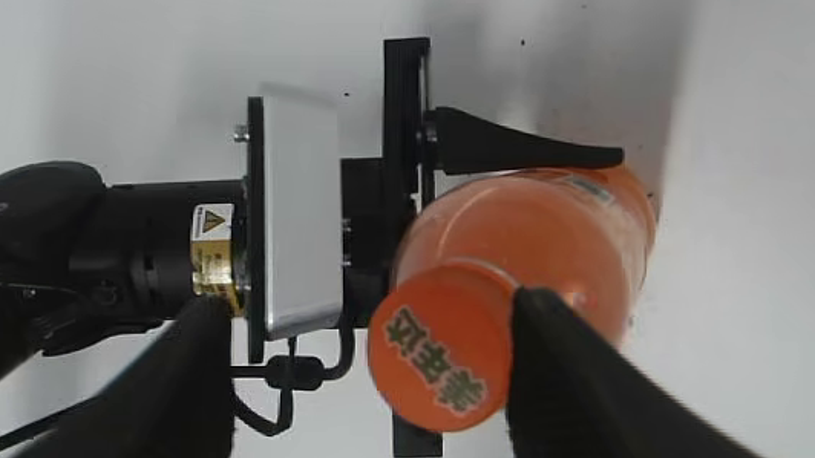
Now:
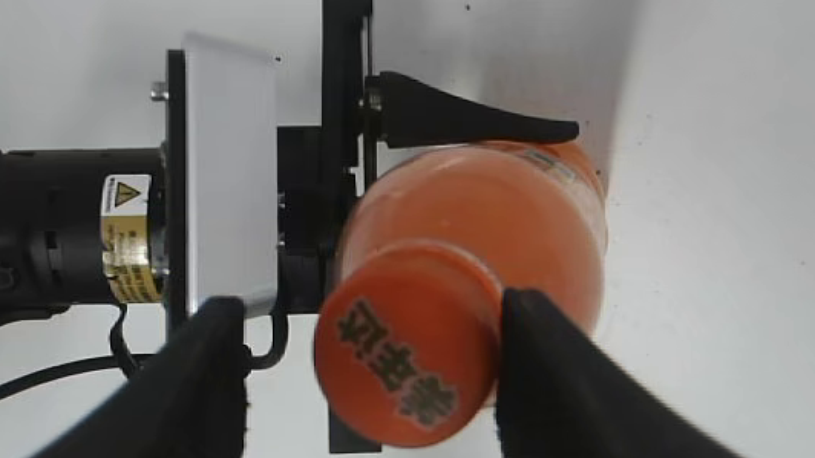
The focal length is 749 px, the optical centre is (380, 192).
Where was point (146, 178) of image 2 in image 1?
[230, 207]
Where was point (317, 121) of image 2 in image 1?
[379, 153]
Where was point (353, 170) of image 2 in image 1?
[413, 196]
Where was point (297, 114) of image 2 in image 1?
[362, 145]
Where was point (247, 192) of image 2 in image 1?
[315, 219]
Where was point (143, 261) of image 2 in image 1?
[227, 280]
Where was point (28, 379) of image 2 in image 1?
hidden
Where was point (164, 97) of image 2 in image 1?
[245, 138]
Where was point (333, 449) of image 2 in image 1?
[396, 453]
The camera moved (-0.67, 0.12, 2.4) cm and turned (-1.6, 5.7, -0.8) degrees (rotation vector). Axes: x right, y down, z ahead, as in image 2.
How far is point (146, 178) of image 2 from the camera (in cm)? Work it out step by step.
In image 1: (230, 207)
Lens distortion: small
With the camera's turn undone = (230, 207) rotated by (1.6, -5.7, 0.8) degrees = (151, 184)
Parallax in y = 184 - 178 = 6 px, too small to triangulate
Depth by eye ≈ 24.6 cm
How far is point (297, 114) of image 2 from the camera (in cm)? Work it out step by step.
In image 1: (362, 145)
Lens distortion: small
With the camera's turn undone = (362, 145) rotated by (1.6, -5.7, 0.8) degrees = (288, 123)
Parallax in x = 288 - 297 = -9 px, too small to triangulate
Depth by eye ≈ 36.6 cm
